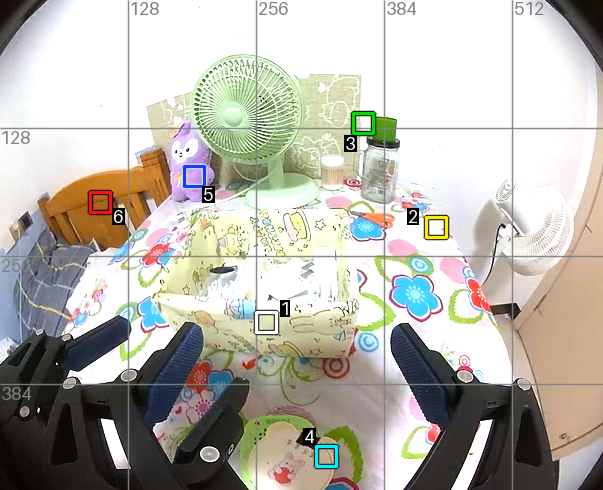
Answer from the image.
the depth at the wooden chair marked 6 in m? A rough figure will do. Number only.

0.67

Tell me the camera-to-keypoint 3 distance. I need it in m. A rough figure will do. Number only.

0.54

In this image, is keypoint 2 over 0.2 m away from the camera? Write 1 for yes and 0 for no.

1

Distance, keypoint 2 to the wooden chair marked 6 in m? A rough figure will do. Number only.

1.08

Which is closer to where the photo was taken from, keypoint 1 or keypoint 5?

keypoint 1

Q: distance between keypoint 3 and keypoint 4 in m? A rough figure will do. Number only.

0.64

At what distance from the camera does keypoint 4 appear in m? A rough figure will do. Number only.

0.14

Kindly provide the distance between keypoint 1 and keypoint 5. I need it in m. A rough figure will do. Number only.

0.48

